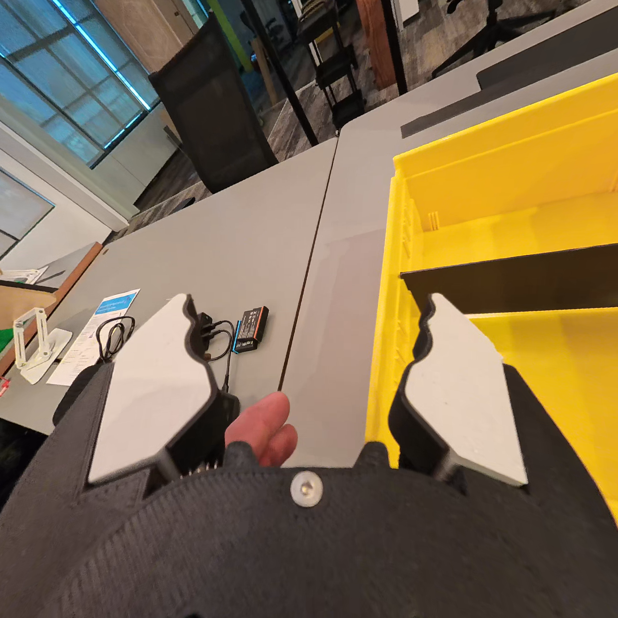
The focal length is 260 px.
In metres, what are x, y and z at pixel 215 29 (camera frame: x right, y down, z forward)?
(-0.263, -0.789, 0.733)

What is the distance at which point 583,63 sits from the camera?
35.6cm

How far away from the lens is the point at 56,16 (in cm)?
396.1

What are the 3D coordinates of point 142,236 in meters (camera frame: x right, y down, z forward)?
(-0.656, -0.285, 1.020)

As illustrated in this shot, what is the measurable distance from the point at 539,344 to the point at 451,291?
0.080 meters

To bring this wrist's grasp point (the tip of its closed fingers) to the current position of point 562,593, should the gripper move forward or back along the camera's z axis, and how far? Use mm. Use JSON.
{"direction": "back", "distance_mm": 102}

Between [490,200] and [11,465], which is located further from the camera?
[11,465]

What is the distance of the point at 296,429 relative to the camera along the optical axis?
0.938 ft

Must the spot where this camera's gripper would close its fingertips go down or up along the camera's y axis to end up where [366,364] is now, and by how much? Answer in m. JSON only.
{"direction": "down", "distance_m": 0.071}

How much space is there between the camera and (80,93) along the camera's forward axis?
13.737 feet

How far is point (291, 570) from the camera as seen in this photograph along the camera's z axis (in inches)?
1.57

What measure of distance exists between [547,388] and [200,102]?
1.204 metres

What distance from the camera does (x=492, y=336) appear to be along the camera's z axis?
23.2 centimetres

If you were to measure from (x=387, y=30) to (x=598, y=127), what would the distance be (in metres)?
1.865

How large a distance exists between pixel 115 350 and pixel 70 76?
6.089 m

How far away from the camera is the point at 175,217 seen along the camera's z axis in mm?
931

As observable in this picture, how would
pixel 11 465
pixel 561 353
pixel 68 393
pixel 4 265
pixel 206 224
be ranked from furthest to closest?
pixel 4 265
pixel 11 465
pixel 206 224
pixel 68 393
pixel 561 353

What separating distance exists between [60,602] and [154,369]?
0.162ft

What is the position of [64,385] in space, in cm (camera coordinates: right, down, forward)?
(-61.2, 19.1, 65.0)

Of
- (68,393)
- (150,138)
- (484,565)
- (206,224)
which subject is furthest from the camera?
(150,138)

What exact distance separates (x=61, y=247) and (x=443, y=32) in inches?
207.70

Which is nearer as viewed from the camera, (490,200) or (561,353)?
(561,353)

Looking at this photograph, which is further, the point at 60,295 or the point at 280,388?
the point at 60,295

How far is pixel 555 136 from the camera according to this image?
227mm

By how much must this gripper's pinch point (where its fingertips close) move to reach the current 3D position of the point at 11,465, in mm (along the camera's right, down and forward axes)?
(-1165, 622, 871)

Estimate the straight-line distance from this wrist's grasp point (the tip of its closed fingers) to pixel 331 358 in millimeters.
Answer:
183

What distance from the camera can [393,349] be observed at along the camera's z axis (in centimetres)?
18.8
